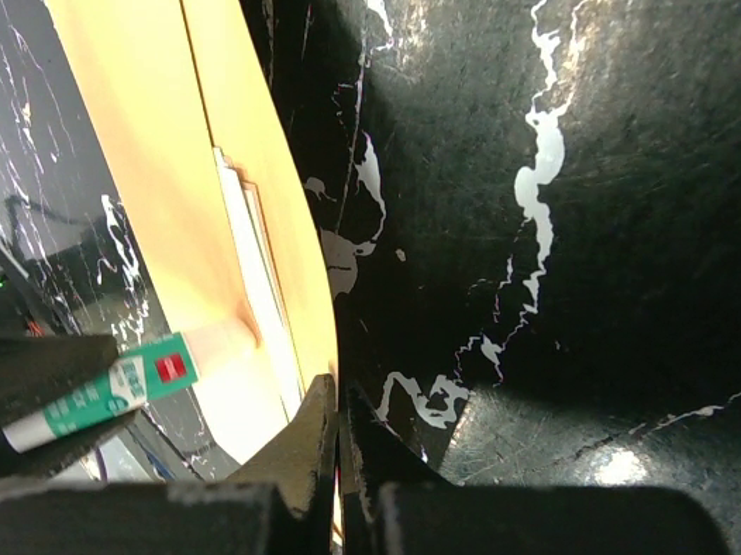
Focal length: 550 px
Depth-wise, along the approach, the green-and-white glue stick lies in front of the fingers by 0.021 m.
Measured left/right from the fingertips, the green-and-white glue stick sits 0.059 m left.
